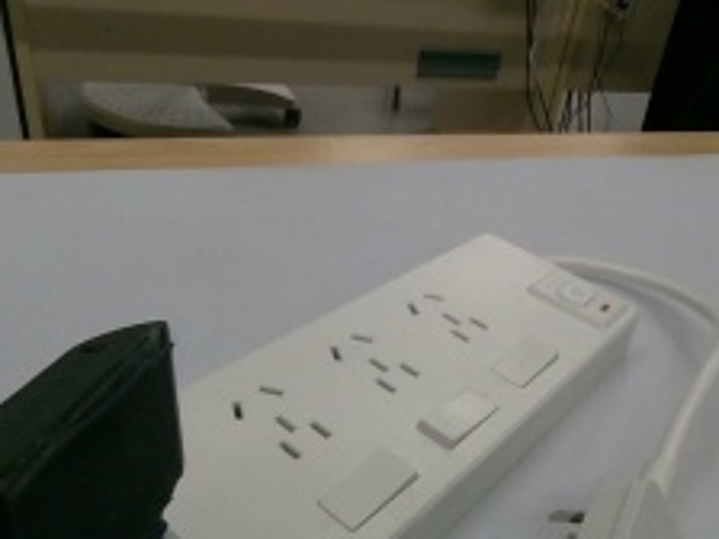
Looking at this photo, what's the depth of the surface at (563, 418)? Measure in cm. 26.7 cm.
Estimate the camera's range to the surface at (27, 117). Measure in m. It's 1.316 m away.
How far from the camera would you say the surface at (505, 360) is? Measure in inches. Depth: 10.0 in.
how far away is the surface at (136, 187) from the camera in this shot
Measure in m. Roughly 0.389 m from the viewpoint.
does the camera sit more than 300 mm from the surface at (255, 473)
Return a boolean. False
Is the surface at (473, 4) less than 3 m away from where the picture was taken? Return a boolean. True
